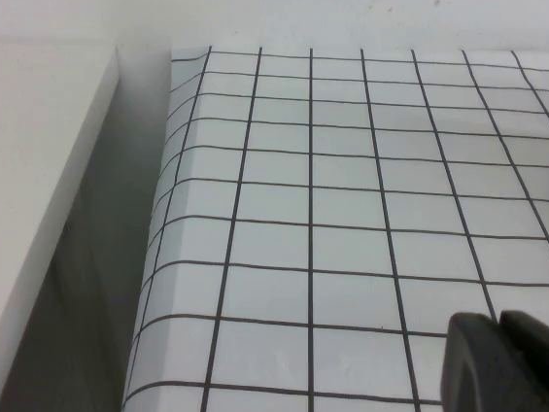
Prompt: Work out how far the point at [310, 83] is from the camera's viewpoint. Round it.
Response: 51 centimeters from the camera.

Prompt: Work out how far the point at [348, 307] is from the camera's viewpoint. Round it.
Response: 31 centimeters from the camera.

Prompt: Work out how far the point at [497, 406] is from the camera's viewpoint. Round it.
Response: 8 centimeters from the camera.

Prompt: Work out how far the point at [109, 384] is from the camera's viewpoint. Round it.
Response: 67 centimeters from the camera.

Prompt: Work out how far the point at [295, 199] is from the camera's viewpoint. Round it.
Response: 38 centimeters from the camera.

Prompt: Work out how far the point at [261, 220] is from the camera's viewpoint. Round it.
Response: 36 centimeters from the camera.

